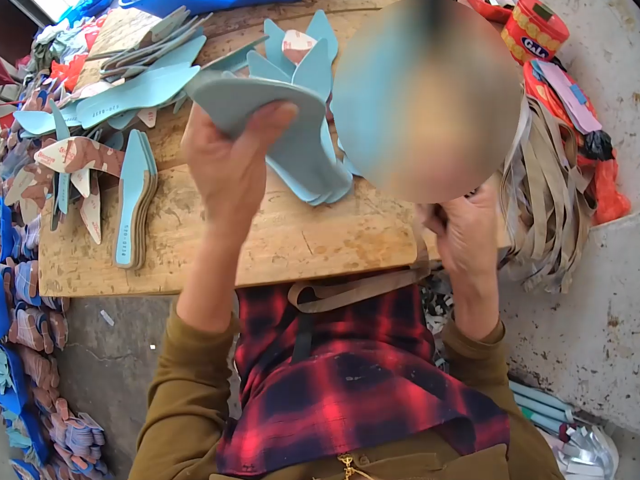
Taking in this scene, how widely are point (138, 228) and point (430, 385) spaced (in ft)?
1.667

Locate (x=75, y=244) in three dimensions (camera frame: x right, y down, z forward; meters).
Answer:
(-0.560, 0.009, 0.463)

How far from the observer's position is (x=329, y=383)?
22.6 cm

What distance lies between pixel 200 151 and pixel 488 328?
319 mm

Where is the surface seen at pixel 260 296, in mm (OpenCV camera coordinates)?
(-106, 102, 485)

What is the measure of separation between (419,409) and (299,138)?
0.797ft

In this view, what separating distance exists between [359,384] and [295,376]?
0.228 ft

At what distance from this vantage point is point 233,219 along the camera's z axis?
204 mm

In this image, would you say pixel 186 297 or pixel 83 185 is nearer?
pixel 186 297

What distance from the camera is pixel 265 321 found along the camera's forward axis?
475 millimetres

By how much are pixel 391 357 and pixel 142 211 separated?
473 millimetres

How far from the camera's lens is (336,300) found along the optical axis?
0.511 m

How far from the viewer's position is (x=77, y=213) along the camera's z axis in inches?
18.89

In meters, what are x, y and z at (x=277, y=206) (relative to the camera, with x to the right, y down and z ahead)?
(-0.067, -0.053, 0.442)

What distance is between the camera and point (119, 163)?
429mm

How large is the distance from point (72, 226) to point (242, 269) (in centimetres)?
46.9

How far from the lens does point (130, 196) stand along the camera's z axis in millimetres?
429

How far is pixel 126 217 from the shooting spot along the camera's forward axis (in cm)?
42.8

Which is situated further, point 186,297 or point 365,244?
point 365,244

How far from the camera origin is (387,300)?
1.611 ft
